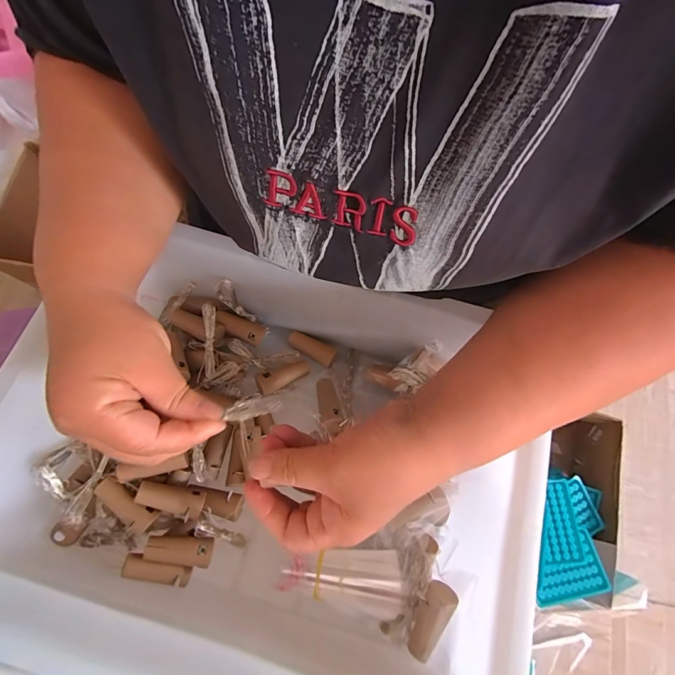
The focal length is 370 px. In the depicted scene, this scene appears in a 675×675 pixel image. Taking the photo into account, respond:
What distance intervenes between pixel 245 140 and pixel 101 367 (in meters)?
0.139

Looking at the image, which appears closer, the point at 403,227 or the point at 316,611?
the point at 403,227

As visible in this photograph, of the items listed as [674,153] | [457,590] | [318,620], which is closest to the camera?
[674,153]

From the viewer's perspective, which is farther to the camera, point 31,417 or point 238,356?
point 238,356

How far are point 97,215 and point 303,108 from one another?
0.504 feet

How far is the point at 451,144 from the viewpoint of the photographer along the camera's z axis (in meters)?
0.163

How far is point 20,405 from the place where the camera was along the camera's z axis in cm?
25.7

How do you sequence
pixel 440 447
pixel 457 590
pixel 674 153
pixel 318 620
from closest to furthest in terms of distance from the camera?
pixel 674 153
pixel 440 447
pixel 457 590
pixel 318 620

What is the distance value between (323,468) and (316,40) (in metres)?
0.209

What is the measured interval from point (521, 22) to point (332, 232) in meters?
0.118

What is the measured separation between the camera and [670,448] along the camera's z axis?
808 millimetres

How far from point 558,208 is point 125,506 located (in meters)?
0.344

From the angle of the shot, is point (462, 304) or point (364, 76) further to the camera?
point (462, 304)

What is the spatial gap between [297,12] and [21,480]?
345 mm

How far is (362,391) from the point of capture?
344 millimetres

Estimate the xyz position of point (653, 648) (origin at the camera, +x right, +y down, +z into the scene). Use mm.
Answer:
(600, 590, 698)

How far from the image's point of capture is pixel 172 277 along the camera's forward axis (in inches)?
13.57

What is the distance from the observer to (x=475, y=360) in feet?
0.766

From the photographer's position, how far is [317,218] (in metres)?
0.207

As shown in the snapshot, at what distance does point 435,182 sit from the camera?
174 mm

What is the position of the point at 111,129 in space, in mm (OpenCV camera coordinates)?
(-149, -137, 243)

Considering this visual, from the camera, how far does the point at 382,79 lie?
16.1 cm

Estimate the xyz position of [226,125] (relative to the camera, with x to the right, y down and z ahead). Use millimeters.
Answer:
(-55, -105, 183)
